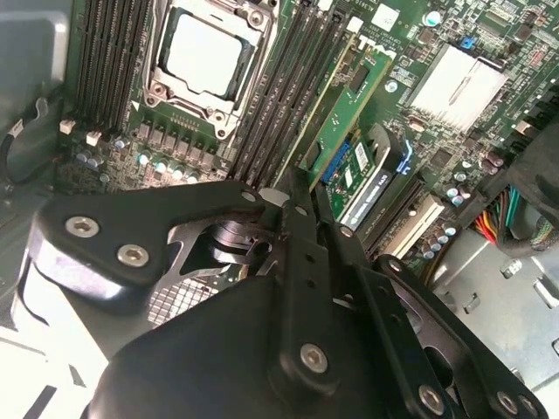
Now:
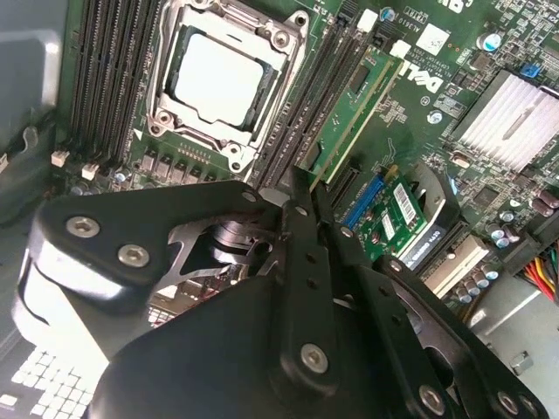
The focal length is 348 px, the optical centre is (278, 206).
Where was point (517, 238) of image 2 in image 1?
[468, 195]
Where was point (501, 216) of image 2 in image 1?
[455, 176]
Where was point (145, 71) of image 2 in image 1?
[141, 48]
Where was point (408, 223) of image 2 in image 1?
[362, 170]
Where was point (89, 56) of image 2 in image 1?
[93, 35]
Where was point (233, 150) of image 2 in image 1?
[218, 118]
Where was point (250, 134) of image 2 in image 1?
[232, 103]
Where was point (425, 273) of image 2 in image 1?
[392, 232]
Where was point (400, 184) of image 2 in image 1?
[360, 143]
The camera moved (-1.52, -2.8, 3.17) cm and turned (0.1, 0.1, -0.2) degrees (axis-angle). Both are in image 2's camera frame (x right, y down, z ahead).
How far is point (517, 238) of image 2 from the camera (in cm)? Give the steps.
Same point in image 1: (468, 195)
Lens distortion: small
Without the rotation = (468, 195) rotated by (-0.1, -0.1, 0.2) degrees = (467, 196)
Parallax in x = 467 - 517 = -50 px
Pixels from centre = 467 - 278 = 189 px
Depth = (focal length * move right - pixels from centre * move ahead) / parallax = (348 * (-1.52) - 189 * 3.17) / (-50) = (-528.96 - 599.13) / (-50) = -1128.09 / (-50) = 22.6 cm
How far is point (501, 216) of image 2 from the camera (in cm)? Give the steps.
Same point in image 1: (455, 176)
Lens distortion: small
Without the rotation = (455, 176) rotated by (-0.1, -0.1, 0.2) degrees = (454, 177)
Parallax in x = 454 - 501 = -47 px
Pixels from centre = 454 - 278 = 176 px
Depth = (focal length * move right - pixels from centre * move ahead) / parallax = (348 * (-1.52) - 176 * 3.17) / (-47) = (-528.96 - 557.92) / (-47) = -1086.88 / (-47) = 23.1 cm
